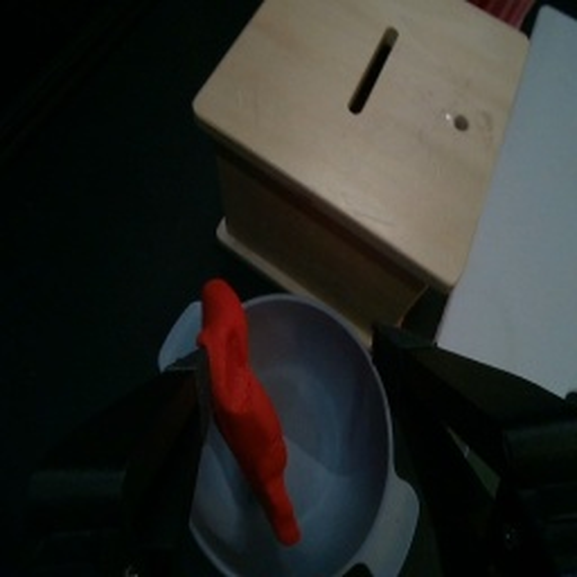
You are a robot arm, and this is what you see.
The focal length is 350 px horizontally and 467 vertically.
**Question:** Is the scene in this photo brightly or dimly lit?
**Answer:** Dimly lit

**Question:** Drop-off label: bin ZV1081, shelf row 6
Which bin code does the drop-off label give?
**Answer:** The drop-off label gives bin ZV1081.

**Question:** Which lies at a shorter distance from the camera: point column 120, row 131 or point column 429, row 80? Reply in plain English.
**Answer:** Point column 429, row 80, I think.

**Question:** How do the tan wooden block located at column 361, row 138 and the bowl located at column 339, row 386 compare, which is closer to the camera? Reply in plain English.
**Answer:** The tan wooden block is in front.

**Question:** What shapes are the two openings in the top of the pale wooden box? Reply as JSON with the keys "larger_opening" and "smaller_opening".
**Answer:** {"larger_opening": "long narrow slot", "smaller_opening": "small round hole"}

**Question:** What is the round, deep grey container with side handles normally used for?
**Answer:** Holding or serving food

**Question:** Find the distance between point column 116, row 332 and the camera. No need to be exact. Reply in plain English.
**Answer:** That's 269 millimetres.

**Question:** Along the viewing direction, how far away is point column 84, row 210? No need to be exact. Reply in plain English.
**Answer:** Maybe 298 millimetres.

